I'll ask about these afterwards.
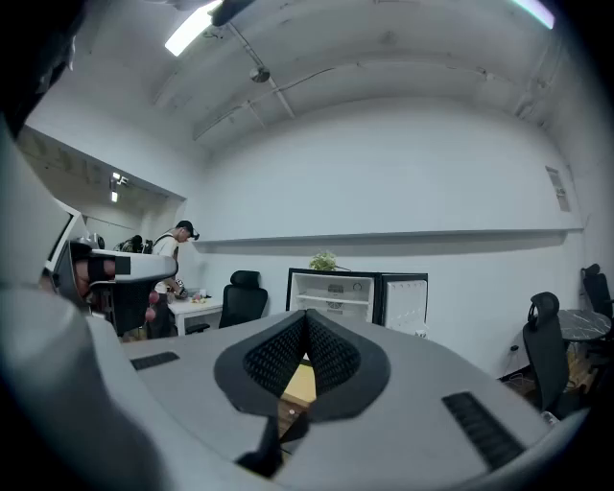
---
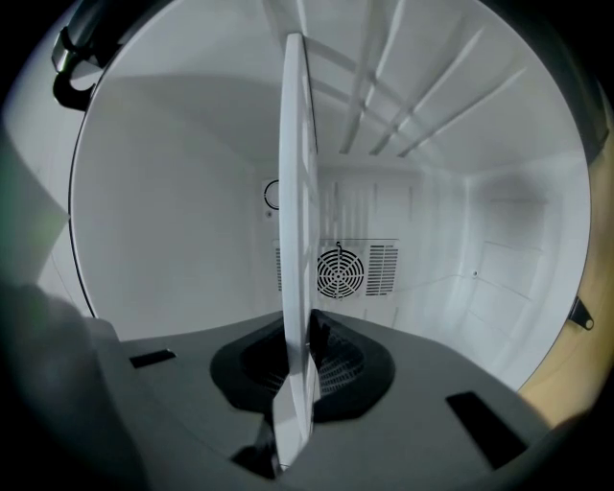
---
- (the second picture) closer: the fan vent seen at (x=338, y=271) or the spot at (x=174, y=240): spot at (x=174, y=240)
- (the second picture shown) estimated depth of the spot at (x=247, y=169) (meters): 0.2
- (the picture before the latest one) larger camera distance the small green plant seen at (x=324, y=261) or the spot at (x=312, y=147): spot at (x=312, y=147)
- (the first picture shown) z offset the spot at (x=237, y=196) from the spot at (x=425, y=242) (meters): 0.6
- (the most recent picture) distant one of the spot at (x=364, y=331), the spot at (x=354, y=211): spot at (x=354, y=211)
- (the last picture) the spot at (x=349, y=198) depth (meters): 0.2
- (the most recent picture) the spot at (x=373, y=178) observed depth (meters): 0.2
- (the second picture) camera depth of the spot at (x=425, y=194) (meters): 0.2
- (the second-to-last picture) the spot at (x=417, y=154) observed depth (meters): 0.8
